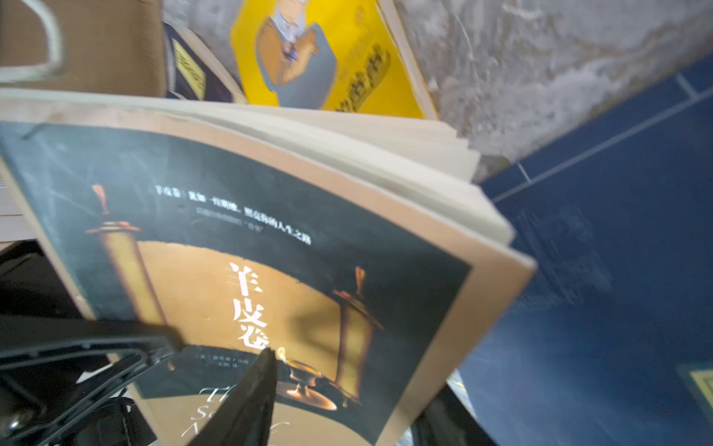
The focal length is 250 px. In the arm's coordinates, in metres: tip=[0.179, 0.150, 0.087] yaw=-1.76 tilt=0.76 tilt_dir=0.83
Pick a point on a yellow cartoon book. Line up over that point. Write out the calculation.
Yellow cartoon book: at (323, 54)
Going straight down, the gripper lands at: (417, 303)
Offset right in the image ≈ -0.072 m
Offset up in the image ≈ 0.150 m
Image right, in the arm's axes = (cos(yaw), sin(yaw)) = (cos(-1.76), sin(-1.76)) = (-0.188, -0.982)
Image up, in the arm's axes = (-sin(yaw), cos(yaw)) = (0.982, -0.188)
Move = offset right * image right + offset up * image up = -0.072 * (-0.188, -0.982) + 0.150 * (0.982, -0.188) = (0.161, 0.043) m
New position = tip + move = (0.179, 0.150) + (0.161, 0.043) = (0.340, 0.193) m
Length of the move = sqrt(0.161^2 + 0.043^2) = 0.167 m
Lined up before the move (within 0.02 m)? 0.167 >= 0.02, so no
